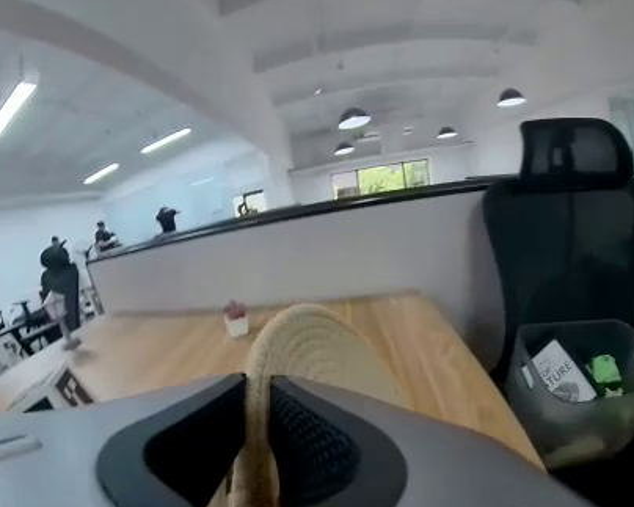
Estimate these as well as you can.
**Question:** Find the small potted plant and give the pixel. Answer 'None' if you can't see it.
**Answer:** <236, 322>

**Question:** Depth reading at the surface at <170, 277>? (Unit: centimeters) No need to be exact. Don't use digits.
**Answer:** Seventy centimetres

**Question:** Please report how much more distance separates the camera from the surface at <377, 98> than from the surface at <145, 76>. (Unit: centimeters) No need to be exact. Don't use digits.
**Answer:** Four hundred thirty-nine centimetres

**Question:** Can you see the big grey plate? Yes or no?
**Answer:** No

